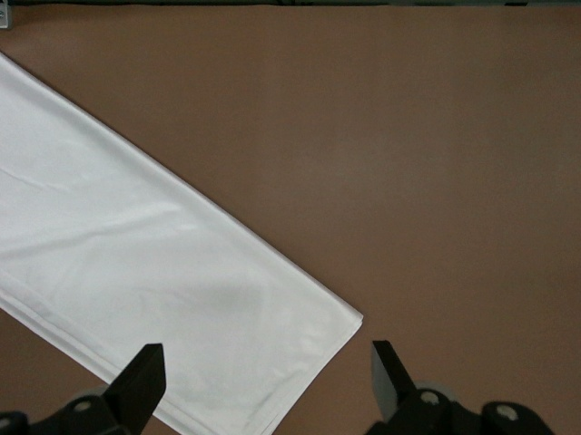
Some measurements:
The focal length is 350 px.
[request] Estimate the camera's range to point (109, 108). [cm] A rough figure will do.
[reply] 54 cm.
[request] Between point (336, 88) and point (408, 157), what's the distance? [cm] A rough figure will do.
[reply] 15 cm.
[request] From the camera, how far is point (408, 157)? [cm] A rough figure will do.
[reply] 53 cm.
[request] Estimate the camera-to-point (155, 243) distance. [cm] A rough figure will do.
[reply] 54 cm.
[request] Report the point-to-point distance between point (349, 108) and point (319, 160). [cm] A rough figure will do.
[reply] 9 cm.
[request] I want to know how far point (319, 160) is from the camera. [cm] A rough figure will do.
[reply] 53 cm.
